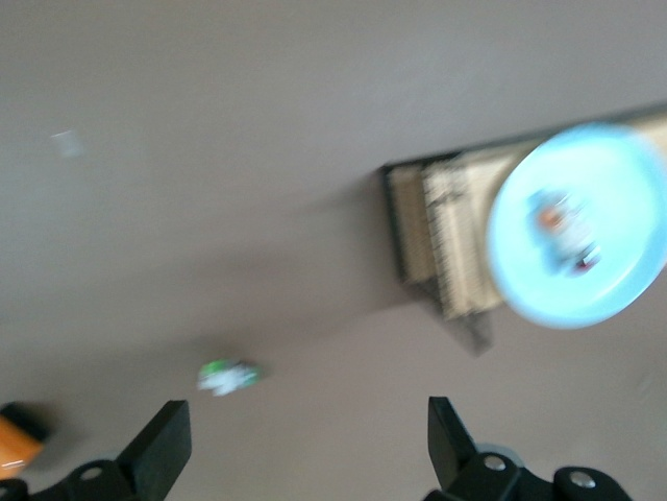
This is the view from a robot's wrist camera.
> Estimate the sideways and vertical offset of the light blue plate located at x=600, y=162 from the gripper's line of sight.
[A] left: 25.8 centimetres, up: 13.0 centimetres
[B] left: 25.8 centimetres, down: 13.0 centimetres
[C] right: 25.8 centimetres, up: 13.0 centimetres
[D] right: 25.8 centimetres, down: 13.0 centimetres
[C]
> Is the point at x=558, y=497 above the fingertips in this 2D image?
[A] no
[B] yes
[A]
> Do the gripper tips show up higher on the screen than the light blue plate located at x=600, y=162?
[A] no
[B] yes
[A]
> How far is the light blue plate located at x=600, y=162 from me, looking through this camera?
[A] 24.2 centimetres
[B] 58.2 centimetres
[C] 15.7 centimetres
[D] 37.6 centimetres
[D]
